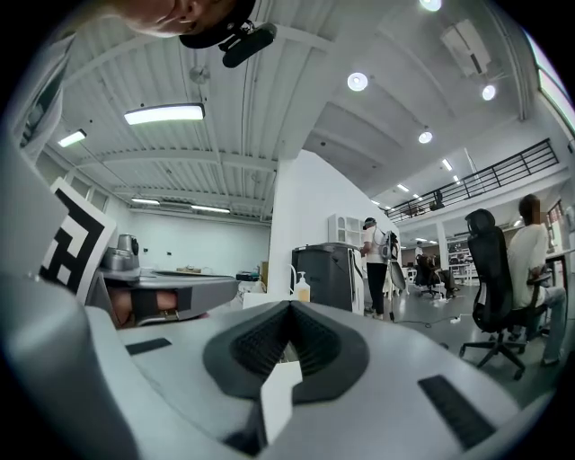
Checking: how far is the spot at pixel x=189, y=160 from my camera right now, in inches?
It's 72.5 inches away.
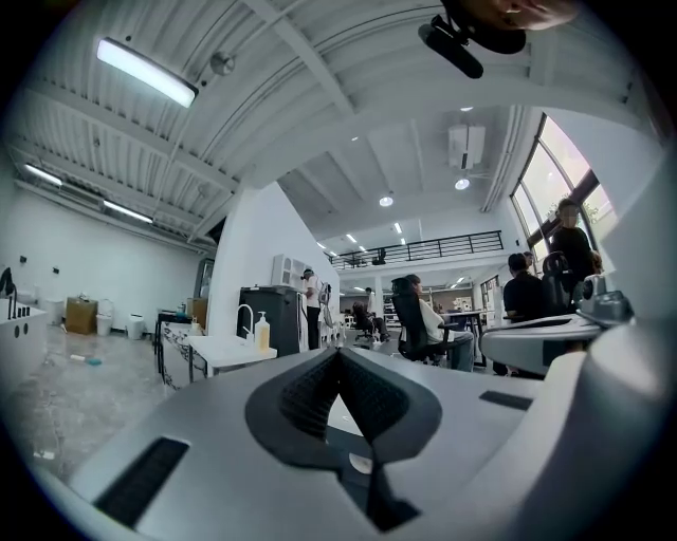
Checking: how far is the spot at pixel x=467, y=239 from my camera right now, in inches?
It's 213.2 inches away.
